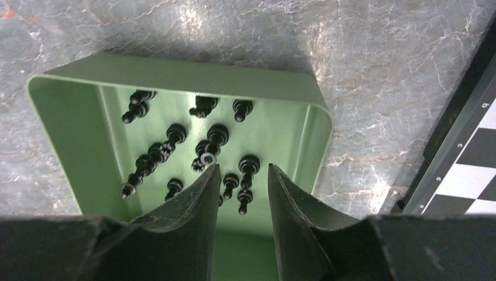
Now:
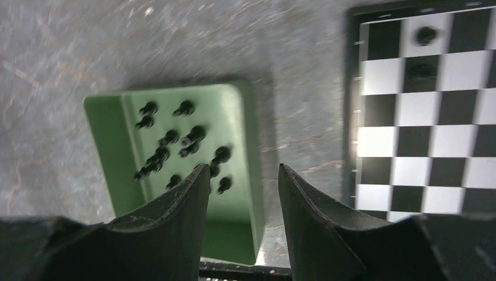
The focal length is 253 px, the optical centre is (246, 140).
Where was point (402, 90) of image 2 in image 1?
out of view
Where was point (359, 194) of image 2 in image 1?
hidden
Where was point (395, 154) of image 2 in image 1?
[478, 197]
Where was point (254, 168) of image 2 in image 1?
hidden
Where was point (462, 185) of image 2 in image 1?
out of view
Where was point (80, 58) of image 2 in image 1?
out of view
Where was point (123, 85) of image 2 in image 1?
[96, 44]
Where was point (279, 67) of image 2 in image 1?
[367, 63]
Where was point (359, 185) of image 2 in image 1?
hidden
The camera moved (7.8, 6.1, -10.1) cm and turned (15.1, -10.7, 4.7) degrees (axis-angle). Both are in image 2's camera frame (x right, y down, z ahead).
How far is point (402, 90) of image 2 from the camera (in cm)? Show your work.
Same point in image 1: out of view, so can't triangulate
Depth ≈ 22.9 cm
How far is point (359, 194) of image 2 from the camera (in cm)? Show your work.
Same point in image 1: hidden, so can't triangulate
Depth ≈ 27.1 cm
